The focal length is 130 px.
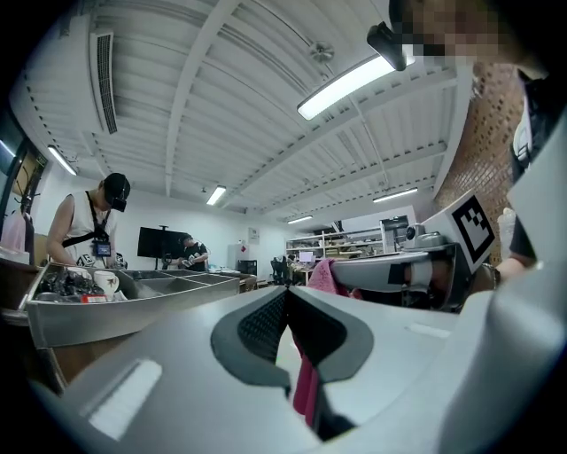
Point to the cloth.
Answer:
(324,274)

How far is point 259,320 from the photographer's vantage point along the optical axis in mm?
69

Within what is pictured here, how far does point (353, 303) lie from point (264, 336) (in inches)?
2.39

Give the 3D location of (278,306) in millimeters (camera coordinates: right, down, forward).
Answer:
(-6, 67, 90)

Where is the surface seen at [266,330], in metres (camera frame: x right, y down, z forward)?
(-0.013, 0.075, 0.073)

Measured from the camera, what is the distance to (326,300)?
78 millimetres

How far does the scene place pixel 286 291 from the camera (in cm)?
9.8

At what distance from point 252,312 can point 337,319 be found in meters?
0.05

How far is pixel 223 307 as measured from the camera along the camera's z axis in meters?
0.07

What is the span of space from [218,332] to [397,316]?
9.0 centimetres

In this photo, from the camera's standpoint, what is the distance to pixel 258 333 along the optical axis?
0.07 metres

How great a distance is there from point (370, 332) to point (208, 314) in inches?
3.28

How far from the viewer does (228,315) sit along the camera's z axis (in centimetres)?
6.1

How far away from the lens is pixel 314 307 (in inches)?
2.89

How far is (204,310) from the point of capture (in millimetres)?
62
